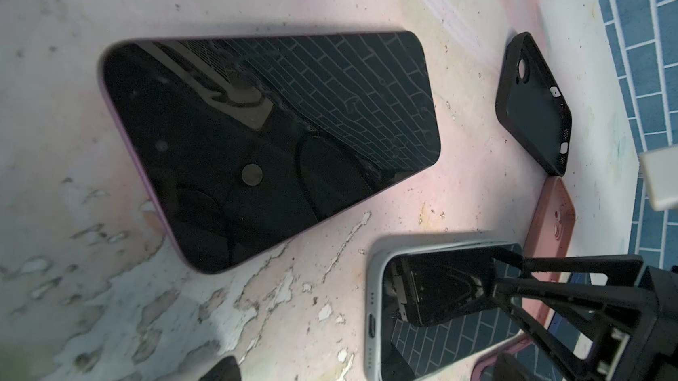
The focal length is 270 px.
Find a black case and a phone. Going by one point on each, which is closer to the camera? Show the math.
Black case: pixel (532, 112), depth ≈ 26.1 cm
Phone: pixel (268, 130), depth ≈ 10.7 cm
Depths: 10.7 < 26.1
Answer: phone
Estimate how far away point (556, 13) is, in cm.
29.6
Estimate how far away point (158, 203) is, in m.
0.087
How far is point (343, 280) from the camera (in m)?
0.138
